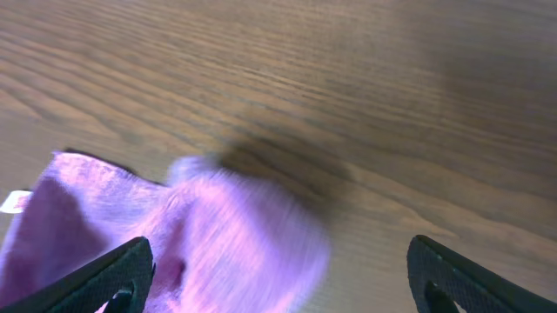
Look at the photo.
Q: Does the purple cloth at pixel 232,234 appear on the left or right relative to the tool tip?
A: Left.
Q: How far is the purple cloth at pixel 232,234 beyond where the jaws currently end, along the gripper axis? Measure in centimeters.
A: About 10.5 cm.
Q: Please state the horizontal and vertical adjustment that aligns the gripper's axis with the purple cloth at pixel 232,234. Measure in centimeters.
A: Left by 3.5 cm, then down by 7.8 cm.
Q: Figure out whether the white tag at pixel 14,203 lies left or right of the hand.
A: Left.
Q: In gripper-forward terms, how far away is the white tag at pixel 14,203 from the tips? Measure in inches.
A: About 5.3 in.
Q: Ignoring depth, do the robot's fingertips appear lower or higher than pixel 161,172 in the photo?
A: Lower.
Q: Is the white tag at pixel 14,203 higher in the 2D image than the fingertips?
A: Yes.
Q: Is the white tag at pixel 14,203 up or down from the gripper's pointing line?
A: Down.
